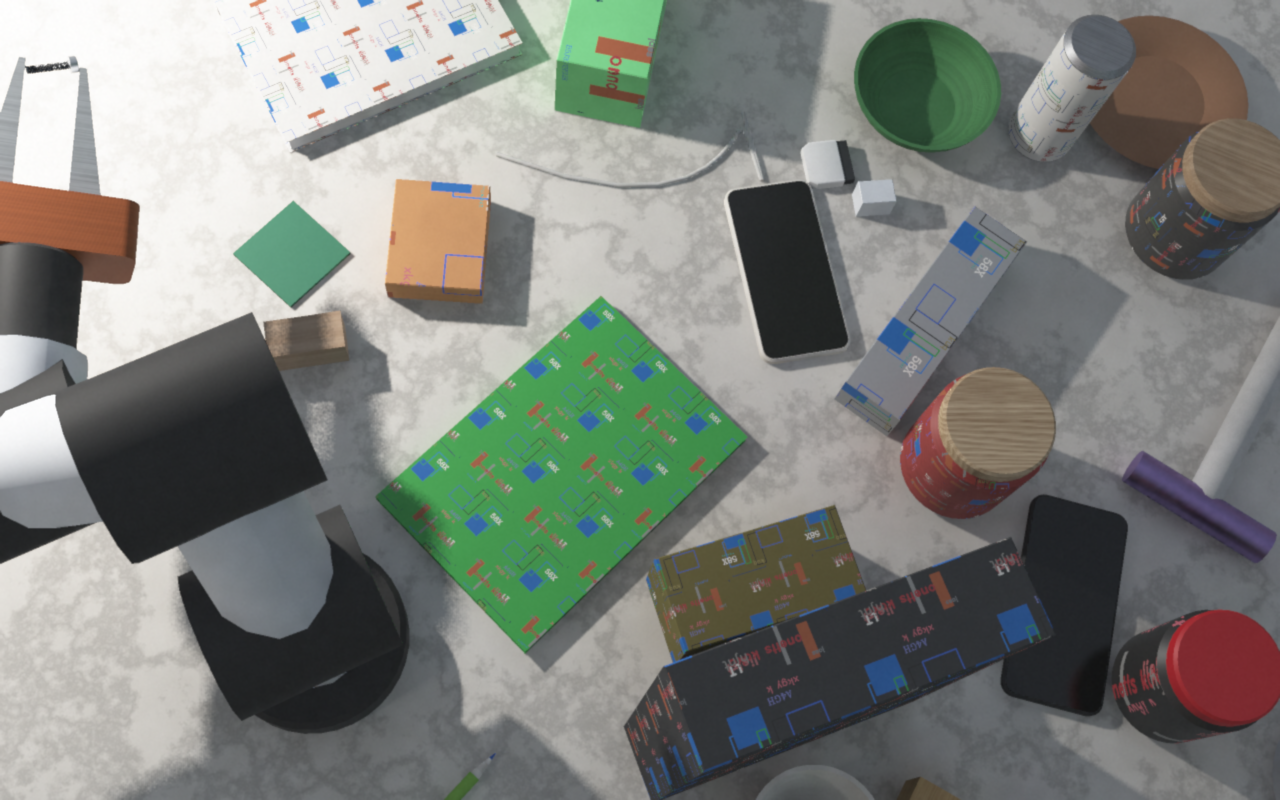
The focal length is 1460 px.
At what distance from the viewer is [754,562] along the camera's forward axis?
96.5 centimetres

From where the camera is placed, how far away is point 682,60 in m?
1.162

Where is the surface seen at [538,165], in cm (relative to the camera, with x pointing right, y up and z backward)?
(-7.8, 18.0, -111.9)

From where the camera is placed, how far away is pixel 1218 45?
3.899 ft

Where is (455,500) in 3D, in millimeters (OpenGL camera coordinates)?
(-130, -71, -1023)

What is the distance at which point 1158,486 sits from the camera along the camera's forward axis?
3.456ft

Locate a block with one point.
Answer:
(874, 197)

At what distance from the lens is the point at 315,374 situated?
105.5cm

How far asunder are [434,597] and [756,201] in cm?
38.6

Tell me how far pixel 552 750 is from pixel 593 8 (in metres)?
0.538

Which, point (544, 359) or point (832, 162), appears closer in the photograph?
point (544, 359)

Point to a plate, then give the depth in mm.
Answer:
(1169, 91), 1184 mm

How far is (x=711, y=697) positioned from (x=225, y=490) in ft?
0.852

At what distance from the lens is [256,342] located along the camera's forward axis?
720 mm

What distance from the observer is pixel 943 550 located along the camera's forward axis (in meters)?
1.051

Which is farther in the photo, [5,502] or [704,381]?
[704,381]

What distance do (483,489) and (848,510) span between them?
26.4 cm

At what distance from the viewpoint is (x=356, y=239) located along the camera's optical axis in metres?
1.091

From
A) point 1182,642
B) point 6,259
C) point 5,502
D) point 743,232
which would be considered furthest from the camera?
point 743,232
